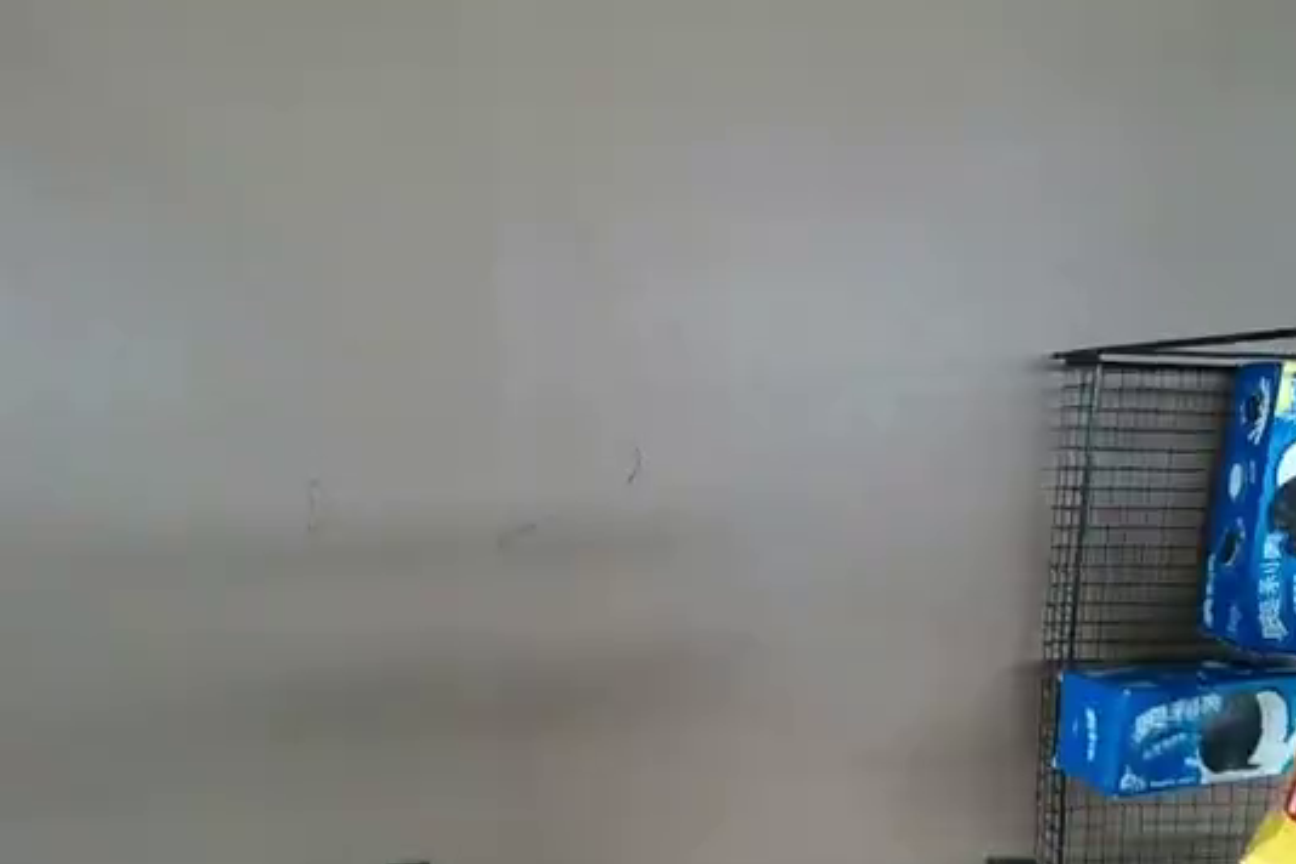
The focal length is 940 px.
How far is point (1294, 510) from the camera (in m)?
0.548
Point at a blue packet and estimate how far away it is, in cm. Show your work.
Pixel: (1144, 726)
Endpoints: (1182, 666), (1186, 788)
Span in the image = sqrt((1186 - 1182)**2 + (788 - 666)**2) = 122 px
Physical span ~ 6.8 cm
Depth = focal length * physical span / span in the image = 940 * 6.8 / 122 = 52.4 cm
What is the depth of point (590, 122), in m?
0.552
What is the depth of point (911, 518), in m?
0.599
